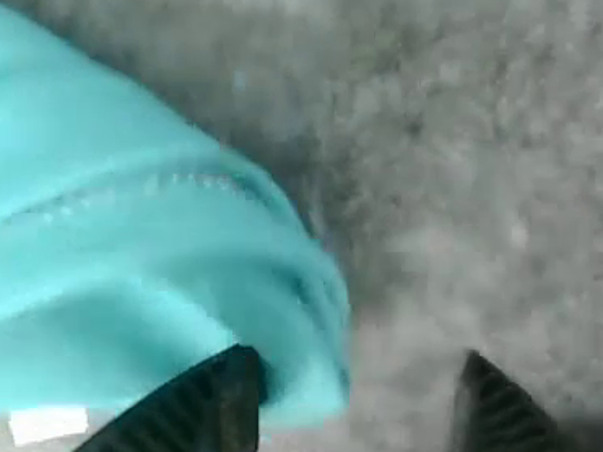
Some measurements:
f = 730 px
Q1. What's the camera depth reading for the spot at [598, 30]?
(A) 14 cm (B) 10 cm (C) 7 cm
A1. B

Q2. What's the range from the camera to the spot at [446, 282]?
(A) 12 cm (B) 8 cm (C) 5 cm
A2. A

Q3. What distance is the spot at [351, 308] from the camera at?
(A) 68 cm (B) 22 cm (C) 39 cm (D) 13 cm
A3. D

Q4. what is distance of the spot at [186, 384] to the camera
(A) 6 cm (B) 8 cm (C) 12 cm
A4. C

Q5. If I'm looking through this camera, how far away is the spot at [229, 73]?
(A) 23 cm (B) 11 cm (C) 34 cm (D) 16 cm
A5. B

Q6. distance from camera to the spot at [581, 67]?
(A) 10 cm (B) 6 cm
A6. A

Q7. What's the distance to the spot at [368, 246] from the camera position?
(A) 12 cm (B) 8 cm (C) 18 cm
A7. A

